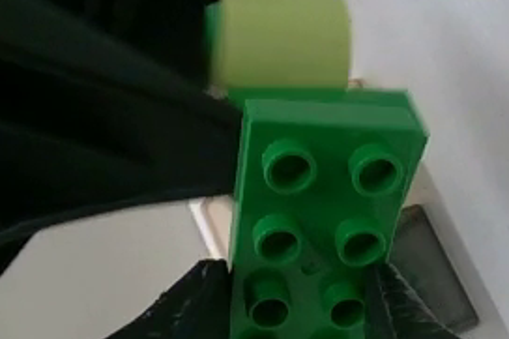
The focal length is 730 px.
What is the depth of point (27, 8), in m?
0.157
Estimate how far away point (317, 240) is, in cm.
14.0
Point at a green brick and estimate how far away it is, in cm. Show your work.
Pixel: (328, 160)
Edges: (232, 230), (390, 242)
Span in the image = √((390 - 232)² + (242 - 230)²) = 158 px
Physical span ≈ 3.0 cm
Distance = focal length · physical span / span in the image = 730 · 3.0 / 158 = 13.9 cm
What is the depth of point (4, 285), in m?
0.660
